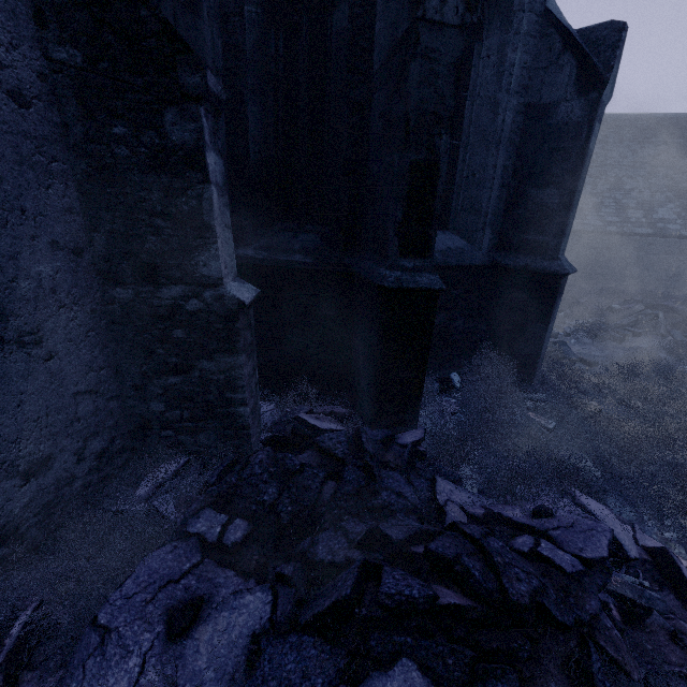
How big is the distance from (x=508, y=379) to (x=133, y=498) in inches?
231

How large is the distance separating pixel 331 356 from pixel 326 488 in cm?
227

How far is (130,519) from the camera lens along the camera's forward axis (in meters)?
3.05

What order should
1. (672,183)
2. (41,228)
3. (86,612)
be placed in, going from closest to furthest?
1. (86,612)
2. (41,228)
3. (672,183)

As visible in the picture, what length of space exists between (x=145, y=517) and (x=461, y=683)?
2663 mm

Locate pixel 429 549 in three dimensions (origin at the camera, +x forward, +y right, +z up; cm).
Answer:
(257, 65, -154)

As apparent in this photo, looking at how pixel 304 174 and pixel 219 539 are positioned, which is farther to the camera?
pixel 304 174

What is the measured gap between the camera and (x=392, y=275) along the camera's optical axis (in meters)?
3.69

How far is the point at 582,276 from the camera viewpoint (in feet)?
56.2

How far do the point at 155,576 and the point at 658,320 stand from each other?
14.3 meters

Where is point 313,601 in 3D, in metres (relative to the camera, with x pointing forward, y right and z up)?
(2.44, -0.21, -1.83)

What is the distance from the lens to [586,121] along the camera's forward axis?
4.88m

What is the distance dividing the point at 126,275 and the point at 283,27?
4.04m

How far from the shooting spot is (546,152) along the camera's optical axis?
5.24 metres

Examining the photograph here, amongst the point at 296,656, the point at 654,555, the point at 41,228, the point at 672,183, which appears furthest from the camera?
the point at 672,183

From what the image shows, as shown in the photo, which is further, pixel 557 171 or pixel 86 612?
pixel 557 171

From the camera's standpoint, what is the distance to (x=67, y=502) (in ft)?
10.2

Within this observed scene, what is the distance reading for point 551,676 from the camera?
81.9 inches

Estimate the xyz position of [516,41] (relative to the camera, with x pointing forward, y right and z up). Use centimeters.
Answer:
(484, 244, 426)

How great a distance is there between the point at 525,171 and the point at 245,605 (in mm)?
6553

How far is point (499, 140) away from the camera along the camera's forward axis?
5.27m

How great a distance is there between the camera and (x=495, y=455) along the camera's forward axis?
3.96 m

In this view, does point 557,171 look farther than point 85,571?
Yes
